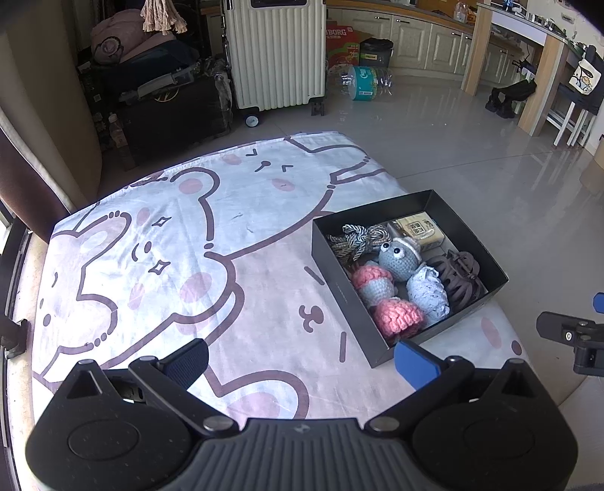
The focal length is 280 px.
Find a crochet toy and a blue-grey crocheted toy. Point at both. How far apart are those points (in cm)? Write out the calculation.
Crochet toy: at (426, 292), depth ≈ 30.5 cm
Blue-grey crocheted toy: at (399, 256), depth ≈ 31.7 cm
Offset in the image plane ≈ 5.2 cm
Depth offset = 31.7 - 30.5 = 1.2 cm
Total distance = sqrt(offset in the image plane^2 + depth offset^2) = sqrt(5.2^2 + 1.2^2) = 5.3 cm
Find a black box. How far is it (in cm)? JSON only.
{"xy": [387, 210], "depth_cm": 37.0}
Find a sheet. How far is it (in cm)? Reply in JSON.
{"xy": [202, 247], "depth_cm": 39.5}
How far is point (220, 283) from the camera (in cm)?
36.0
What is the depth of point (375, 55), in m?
1.06
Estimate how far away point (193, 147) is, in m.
0.87
